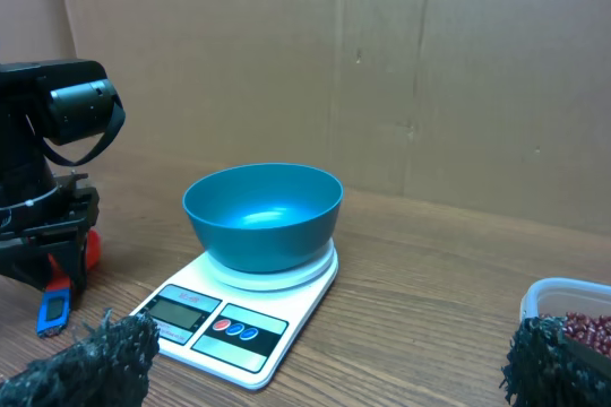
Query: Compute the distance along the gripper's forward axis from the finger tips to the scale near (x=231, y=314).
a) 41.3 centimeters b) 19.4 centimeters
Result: b) 19.4 centimeters
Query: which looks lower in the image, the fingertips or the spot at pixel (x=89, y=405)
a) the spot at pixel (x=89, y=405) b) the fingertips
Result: a) the spot at pixel (x=89, y=405)
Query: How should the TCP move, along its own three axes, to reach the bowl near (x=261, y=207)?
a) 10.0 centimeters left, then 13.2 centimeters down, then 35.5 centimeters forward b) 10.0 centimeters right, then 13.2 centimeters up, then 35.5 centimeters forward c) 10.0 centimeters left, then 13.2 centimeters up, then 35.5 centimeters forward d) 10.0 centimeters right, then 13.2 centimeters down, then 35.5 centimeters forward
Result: a) 10.0 centimeters left, then 13.2 centimeters down, then 35.5 centimeters forward
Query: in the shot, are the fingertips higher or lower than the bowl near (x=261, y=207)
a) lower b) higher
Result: a) lower
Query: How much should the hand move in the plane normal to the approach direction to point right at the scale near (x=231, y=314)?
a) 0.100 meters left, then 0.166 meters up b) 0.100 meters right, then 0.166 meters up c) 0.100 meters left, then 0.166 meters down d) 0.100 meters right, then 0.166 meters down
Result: c) 0.100 meters left, then 0.166 meters down
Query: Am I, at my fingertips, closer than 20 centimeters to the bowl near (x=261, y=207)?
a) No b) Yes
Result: a) No
